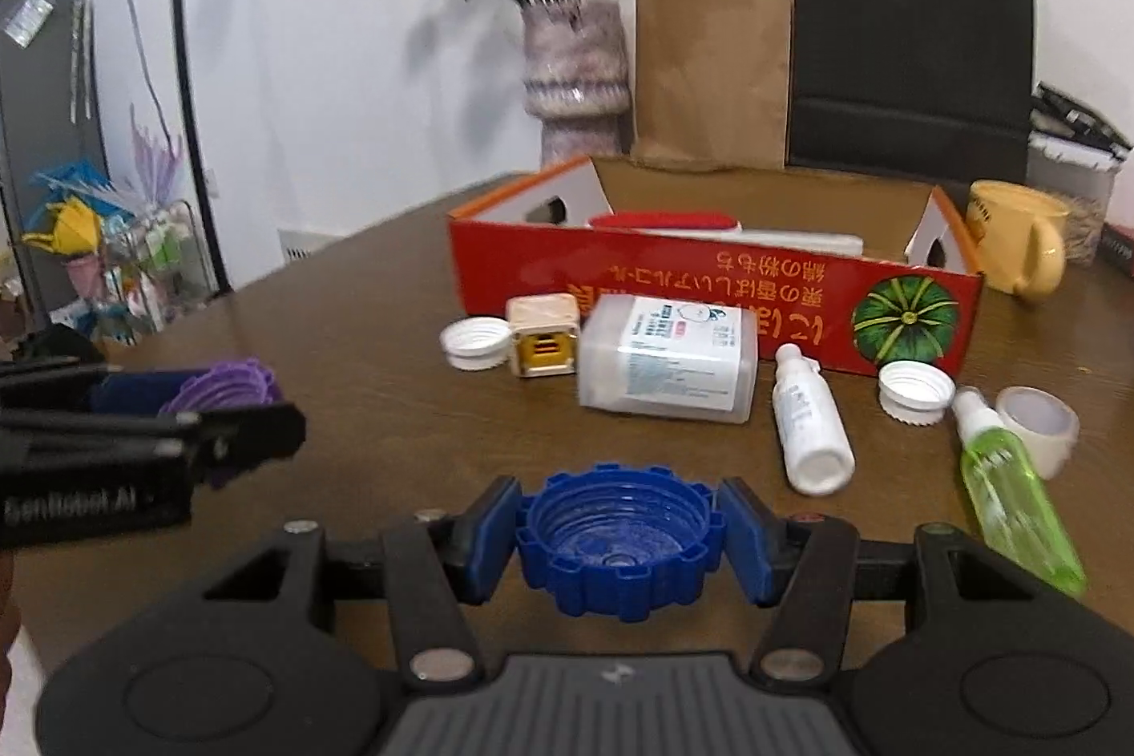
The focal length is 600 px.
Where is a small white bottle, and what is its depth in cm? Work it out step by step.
Pixel: (811, 425)
Edges: (777, 428), (838, 410)
Size in the image = √((838 - 777)² + (428 - 410)²) = 64 px
Real size ≈ 2.8 cm
Depth = focal length · real size / size in the image = 600 · 2.8 / 64 = 26.2 cm
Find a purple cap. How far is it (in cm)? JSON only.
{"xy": [225, 388], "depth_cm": 18.4}
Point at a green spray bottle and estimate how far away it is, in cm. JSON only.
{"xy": [1015, 492], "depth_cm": 19.0}
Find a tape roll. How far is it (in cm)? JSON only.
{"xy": [1035, 416], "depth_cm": 24.6}
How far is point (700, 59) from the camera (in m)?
0.636
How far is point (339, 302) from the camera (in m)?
0.449
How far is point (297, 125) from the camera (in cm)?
110.3
